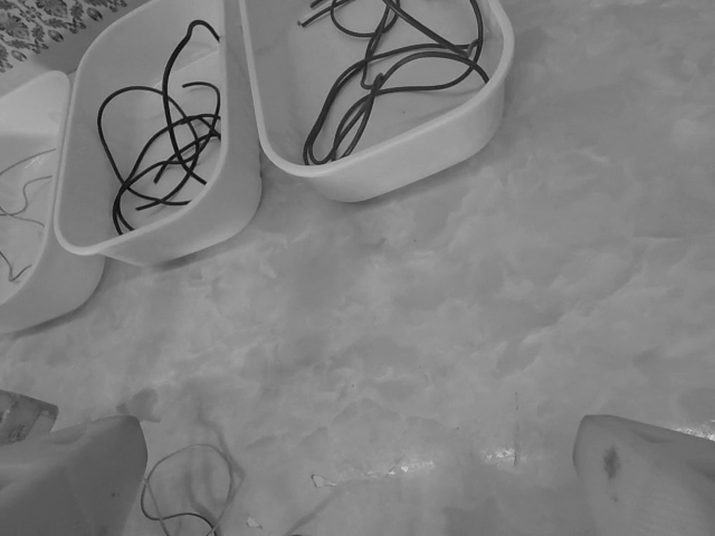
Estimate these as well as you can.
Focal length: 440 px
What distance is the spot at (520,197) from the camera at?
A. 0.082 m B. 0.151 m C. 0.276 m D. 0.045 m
C
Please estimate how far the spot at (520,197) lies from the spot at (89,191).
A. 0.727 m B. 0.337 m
B
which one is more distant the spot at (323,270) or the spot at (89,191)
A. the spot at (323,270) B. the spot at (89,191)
B
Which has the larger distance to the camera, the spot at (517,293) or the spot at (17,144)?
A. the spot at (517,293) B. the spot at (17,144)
B
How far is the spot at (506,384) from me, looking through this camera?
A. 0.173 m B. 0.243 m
B
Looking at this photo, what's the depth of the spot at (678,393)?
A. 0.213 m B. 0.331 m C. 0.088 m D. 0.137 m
A
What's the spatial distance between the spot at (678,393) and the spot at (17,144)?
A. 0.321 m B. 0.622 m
B
